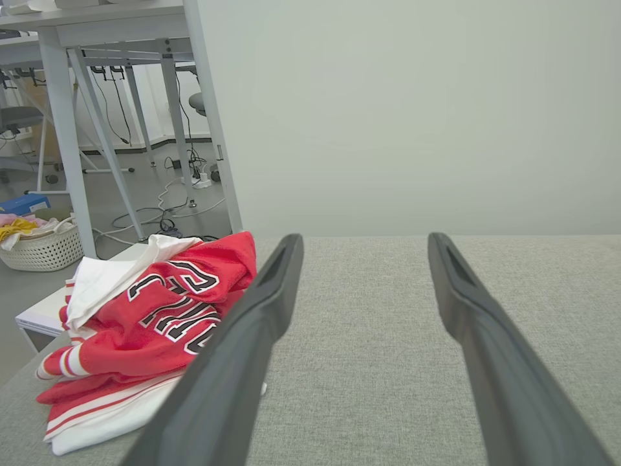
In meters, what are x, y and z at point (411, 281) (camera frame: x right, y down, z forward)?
(0.116, 0.057, 0.355)

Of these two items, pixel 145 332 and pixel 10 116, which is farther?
pixel 10 116

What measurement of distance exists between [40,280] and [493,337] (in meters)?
1.472

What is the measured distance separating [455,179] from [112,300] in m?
0.617

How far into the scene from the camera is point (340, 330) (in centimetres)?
30.6

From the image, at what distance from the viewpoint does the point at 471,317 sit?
0.071m

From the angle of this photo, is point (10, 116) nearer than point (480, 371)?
No

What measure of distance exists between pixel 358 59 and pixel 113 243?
4.117 feet

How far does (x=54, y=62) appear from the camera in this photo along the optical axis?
2.809 feet

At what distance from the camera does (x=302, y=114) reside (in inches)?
25.29

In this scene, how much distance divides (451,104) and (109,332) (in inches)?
24.42

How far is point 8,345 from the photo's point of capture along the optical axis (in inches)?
35.21

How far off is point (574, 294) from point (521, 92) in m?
0.420

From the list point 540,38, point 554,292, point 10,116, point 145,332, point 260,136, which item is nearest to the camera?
point 145,332

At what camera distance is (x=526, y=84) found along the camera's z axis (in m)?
0.526

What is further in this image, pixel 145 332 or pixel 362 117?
pixel 362 117

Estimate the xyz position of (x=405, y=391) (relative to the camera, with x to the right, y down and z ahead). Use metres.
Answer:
(0.074, 0.124, 0.241)

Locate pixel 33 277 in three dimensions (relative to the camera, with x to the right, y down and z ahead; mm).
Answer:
(-974, 156, 1203)

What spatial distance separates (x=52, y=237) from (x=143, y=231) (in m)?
0.331

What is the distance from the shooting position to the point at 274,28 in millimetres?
577

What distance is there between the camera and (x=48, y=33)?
82.7cm

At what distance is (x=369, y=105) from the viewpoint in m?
0.606

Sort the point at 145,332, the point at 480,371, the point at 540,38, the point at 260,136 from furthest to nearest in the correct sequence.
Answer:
the point at 260,136 → the point at 540,38 → the point at 145,332 → the point at 480,371
